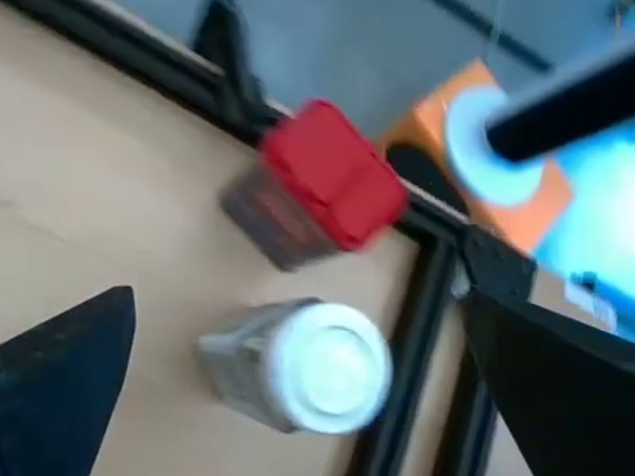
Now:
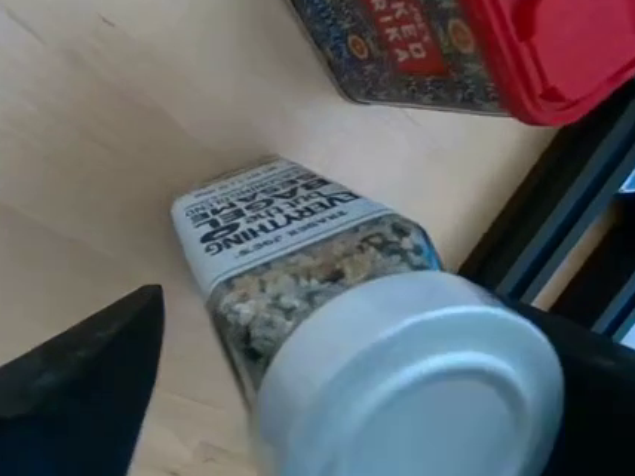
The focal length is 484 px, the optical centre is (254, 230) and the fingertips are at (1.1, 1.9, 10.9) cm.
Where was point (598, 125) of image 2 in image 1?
[425, 262]
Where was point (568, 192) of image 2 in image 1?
[423, 299]
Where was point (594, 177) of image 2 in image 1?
[433, 287]
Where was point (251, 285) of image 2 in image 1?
[250, 335]
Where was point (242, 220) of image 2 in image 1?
[241, 325]
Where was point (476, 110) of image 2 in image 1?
[336, 255]
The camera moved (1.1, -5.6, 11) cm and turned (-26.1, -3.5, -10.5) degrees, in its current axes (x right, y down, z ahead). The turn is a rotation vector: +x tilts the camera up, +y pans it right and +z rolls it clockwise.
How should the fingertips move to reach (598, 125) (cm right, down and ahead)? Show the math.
Match in image 1: (425, 262)
Lens distortion: small
Without the rotation = (425, 262) rotated by (26.1, 3.5, 10.5) degrees = (483, 69)
Parallax in x = 483 - 598 = -115 px
Pixels from centre = 483 - 254 = 229 px
Depth = (focal length * move right - pixels from centre * move ahead) / parallax = (484 * 1.1 - 229 * 11) / (-115) = (532.4 - 2519) / (-115) = -1986.6 / (-115) = 17.3 cm
Right of the camera: about 12.5 cm
Down from the camera: about -3.8 cm
From the fingertips = (right, down, depth) - fingertips = (12.5, -3.8, 17.3) - (1.1, 1.9, 10.9) = (11.4, -5.7, 6.4) cm
Between the fingers? no
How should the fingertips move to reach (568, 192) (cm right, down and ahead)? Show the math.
Match in image 1: (423, 299)
Lens distortion: small
Without the rotation = (423, 299) rotated by (26.1, 3.5, 10.5) degrees = (467, 108)
Parallax in x = 467 - 568 = -101 px
Pixels from centre = 467 - 254 = 213 px
Depth = (focal length * move right - pixels from centre * move ahead) / parallax = (484 * 1.1 - 213 * 11) / (-101) = (532.4 - 2343) / (-101) = -1810.6 / (-101) = 17.9 cm
Right of the camera: about 11.8 cm
Down from the camera: about -1.4 cm
From the fingertips = (right, down, depth) - fingertips = (11.8, -1.4, 17.9) - (1.1, 1.9, 10.9) = (10.7, -3.3, 7.0) cm
Between the fingers? no
